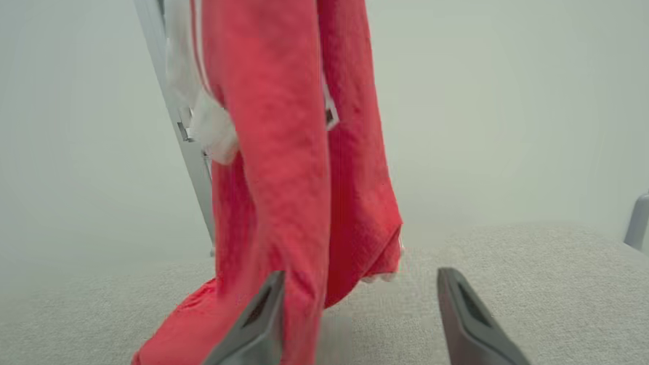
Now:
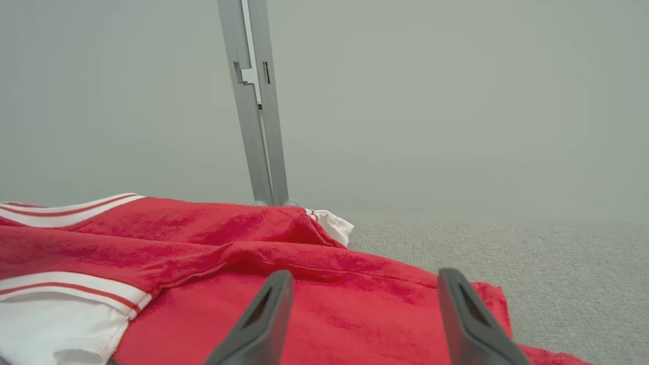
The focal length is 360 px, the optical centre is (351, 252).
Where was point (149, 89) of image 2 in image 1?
[98, 154]
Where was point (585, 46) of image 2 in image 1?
[486, 76]
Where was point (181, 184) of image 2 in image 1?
[139, 239]
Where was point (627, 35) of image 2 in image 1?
[519, 62]
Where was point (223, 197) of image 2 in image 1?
[182, 246]
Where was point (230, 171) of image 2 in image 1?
[185, 221]
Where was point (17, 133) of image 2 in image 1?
out of view
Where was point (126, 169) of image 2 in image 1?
[83, 231]
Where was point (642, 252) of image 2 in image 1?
[542, 247]
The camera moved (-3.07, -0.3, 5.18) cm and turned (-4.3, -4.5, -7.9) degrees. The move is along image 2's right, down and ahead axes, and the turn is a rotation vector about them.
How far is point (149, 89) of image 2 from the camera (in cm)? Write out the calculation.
Same point in image 1: (98, 154)
Lens distortion: small
With the camera's turn undone = (98, 154) rotated by (4.3, 4.5, 7.9) degrees = (149, 98)
Shift in y = 98 − 89 = 9 px, too small to triangulate
Depth ≈ 65.3 cm
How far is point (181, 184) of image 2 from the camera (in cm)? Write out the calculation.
Same point in image 1: (139, 239)
Lens distortion: small
With the camera's turn undone = (139, 239) rotated by (4.3, 4.5, 7.9) degrees = (179, 187)
Shift in y = 187 − 184 = 3 px, too small to triangulate
Depth ≈ 75.2 cm
